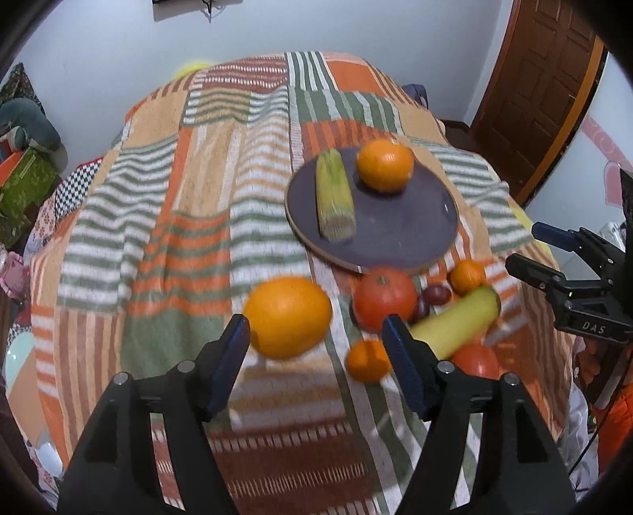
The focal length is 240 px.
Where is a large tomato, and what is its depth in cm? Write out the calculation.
Position in the image: (385, 292)
Endpoints: (353, 311), (413, 284)
Size in pixels = √((413 − 353)² + (311 − 284)²) = 66 px
Physical size ≈ 4.9 cm
Distance from the camera = focal length × physical size ÷ size in pixels = 240 × 4.9 ÷ 66 = 17.8 cm
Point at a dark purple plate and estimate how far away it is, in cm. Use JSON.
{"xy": [407, 229], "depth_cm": 24.7}
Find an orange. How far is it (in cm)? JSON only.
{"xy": [383, 163], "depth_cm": 23.9}
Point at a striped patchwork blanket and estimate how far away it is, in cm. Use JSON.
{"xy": [179, 226], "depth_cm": 22.9}
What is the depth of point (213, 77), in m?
0.358
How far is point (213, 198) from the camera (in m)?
0.266
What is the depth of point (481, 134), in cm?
156.9
